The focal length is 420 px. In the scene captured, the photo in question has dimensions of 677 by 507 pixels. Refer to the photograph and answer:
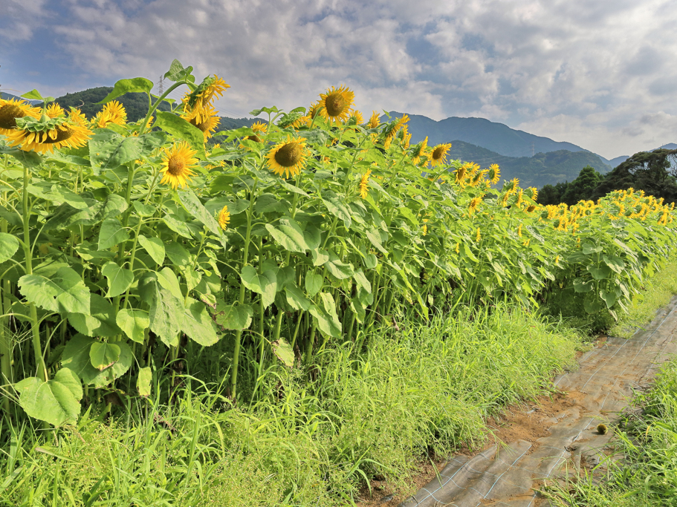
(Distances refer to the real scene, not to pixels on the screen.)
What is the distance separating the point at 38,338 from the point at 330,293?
4.44 ft

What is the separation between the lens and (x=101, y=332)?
1509mm

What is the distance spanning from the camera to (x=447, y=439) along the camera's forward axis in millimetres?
2431

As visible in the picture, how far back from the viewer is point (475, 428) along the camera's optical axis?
254 centimetres

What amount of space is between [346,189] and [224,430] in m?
1.38

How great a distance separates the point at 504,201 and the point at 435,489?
306cm

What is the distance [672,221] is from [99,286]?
1072 cm

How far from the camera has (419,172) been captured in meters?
3.19

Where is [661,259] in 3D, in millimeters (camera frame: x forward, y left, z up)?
(7055, -5370, -97)

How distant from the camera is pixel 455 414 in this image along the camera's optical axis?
2521 mm

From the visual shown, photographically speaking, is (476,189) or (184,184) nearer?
(184,184)

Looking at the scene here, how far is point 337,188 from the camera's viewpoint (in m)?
2.45

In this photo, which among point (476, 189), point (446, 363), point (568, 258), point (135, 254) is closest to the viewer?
point (135, 254)

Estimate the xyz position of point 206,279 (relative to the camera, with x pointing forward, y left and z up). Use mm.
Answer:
(1892, 592, -116)

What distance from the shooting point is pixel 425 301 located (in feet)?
11.8

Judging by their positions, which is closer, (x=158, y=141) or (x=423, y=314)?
(x=158, y=141)

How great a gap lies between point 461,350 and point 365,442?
1374 mm

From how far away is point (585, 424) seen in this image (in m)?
2.85

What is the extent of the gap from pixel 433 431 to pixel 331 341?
81 cm

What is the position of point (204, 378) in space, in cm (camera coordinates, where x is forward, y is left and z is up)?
(226, 71, -67)

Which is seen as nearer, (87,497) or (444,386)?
(87,497)

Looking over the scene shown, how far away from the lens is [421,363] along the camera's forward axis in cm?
279

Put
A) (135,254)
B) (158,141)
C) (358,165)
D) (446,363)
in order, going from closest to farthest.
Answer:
1. (158,141)
2. (135,254)
3. (358,165)
4. (446,363)
